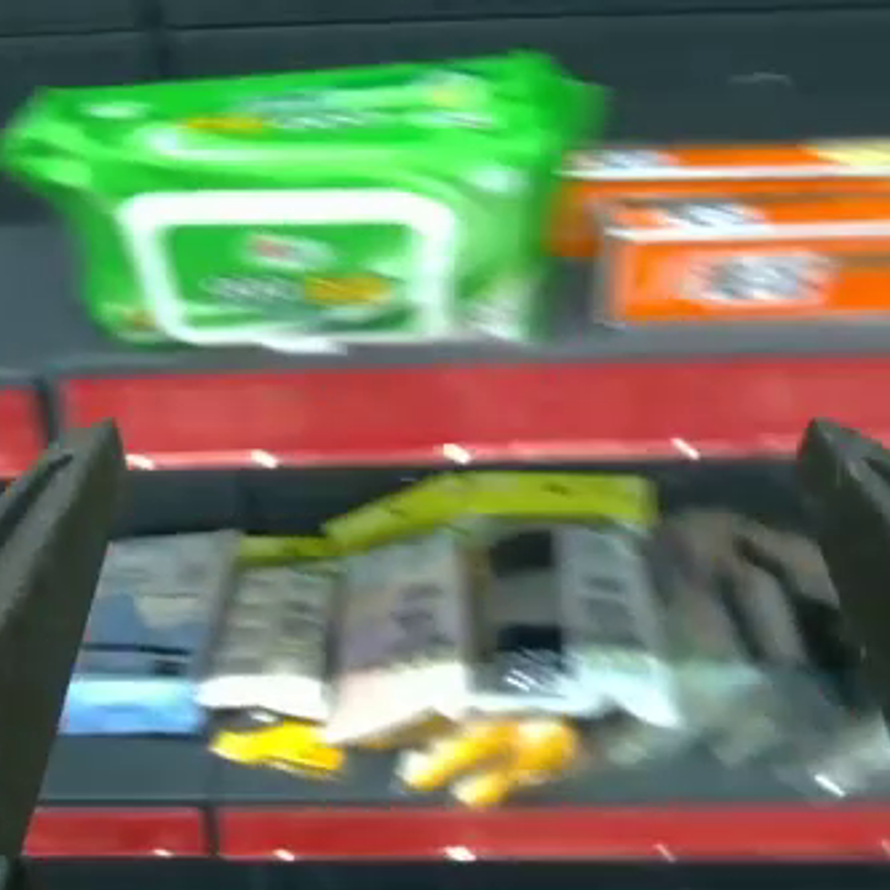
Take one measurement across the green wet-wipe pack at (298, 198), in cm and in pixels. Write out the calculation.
Actual size ≈ 10.6 cm
Opposite edges: (292, 74), (307, 349)
Size in the image = √((307 - 292)² + (349 - 74)²) = 275 px
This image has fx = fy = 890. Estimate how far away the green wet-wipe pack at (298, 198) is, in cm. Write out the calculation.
Depth = focal length · actual size / size in the image = 890 · 10.6 / 275 = 34.3 cm
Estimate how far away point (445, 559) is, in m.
0.719
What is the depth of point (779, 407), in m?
0.375
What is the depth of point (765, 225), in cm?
36.2
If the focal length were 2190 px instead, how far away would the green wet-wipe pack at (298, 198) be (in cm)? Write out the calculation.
Depth = focal length · actual size / size in the image = 2190 · 10.6 / 275 = 84.4 cm
